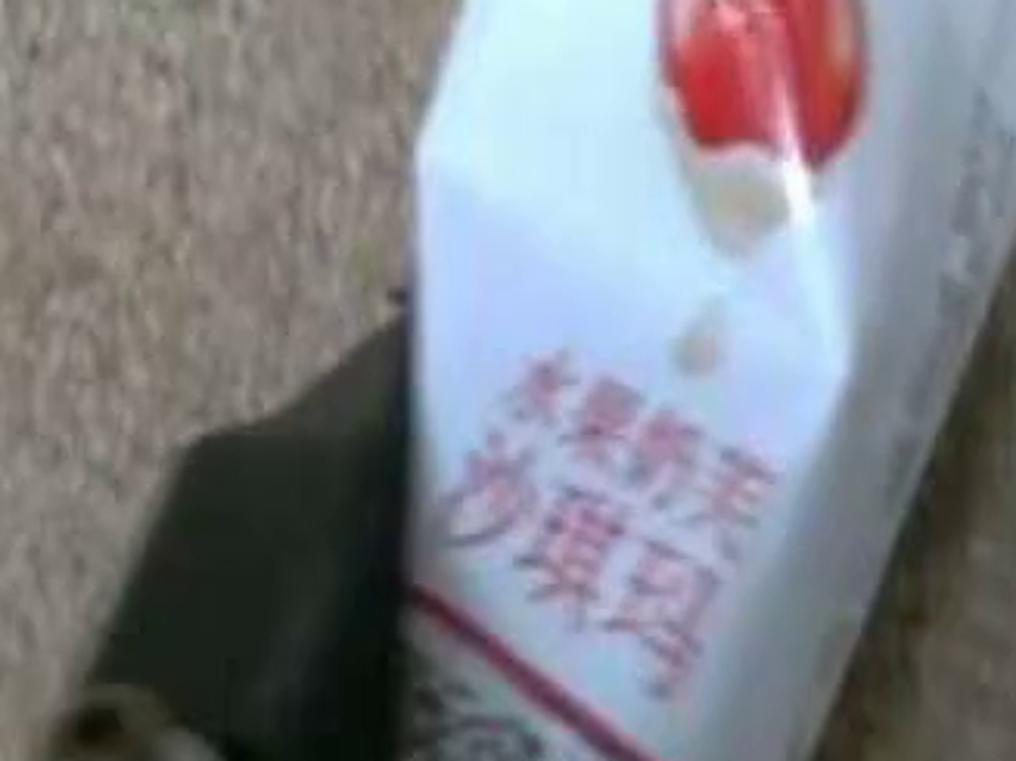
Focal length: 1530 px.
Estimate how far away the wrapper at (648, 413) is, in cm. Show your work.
Real size ≈ 3.8 cm
Edges: (410, 353), (919, 483)
Apparent size = √((919 - 410)² + (483 - 353)²) = 525 px
Distance from the camera = focal length · real size / apparent size = 1530 · 3.8 / 525 = 11.1 cm
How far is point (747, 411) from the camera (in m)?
0.106
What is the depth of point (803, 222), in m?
0.105
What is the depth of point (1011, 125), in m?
0.123
